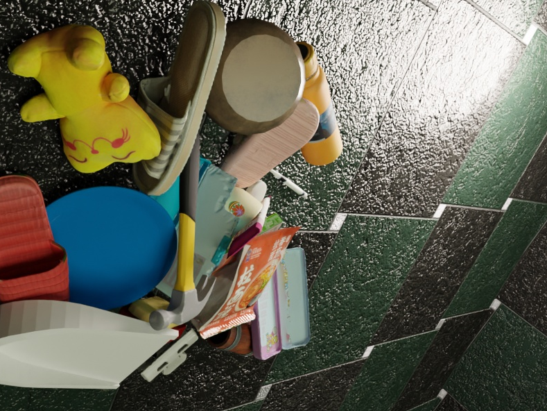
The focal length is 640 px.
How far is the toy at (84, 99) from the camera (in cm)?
76.5
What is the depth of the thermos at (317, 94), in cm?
107.5
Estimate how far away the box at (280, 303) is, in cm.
130.7
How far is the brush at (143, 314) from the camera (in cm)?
104.8
